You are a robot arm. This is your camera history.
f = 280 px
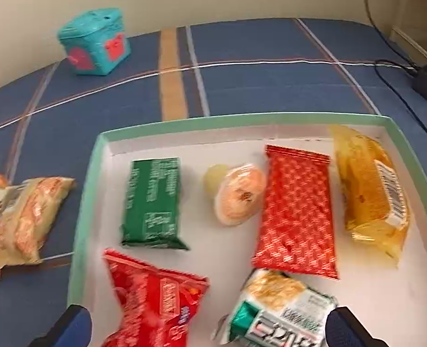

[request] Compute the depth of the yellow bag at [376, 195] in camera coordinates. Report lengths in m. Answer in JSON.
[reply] {"value_m": 0.169}
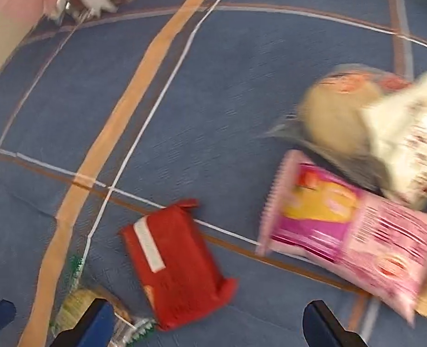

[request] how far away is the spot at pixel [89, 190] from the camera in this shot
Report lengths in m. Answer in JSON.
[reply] {"value_m": 0.216}
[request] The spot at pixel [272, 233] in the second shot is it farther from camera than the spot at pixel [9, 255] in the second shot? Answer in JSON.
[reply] {"value": false}
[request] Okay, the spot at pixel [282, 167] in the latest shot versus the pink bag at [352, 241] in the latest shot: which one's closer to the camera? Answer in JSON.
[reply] {"value": "pink bag at [352, 241] in the latest shot"}
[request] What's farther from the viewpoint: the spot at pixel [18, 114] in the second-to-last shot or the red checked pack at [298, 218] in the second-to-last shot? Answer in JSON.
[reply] {"value": "spot at pixel [18, 114] in the second-to-last shot"}
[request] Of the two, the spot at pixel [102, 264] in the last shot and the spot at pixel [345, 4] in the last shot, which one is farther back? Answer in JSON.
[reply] {"value": "spot at pixel [345, 4] in the last shot"}
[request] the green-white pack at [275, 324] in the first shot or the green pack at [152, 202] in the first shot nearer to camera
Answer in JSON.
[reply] {"value": "green-white pack"}
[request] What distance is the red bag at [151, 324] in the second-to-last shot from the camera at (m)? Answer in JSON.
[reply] {"value_m": 0.132}
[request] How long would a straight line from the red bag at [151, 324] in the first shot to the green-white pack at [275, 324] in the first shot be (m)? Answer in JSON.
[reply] {"value_m": 0.073}
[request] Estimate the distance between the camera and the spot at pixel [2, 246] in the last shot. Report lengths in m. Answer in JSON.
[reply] {"value_m": 0.224}
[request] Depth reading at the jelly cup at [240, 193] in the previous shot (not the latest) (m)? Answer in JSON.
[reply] {"value_m": 0.205}
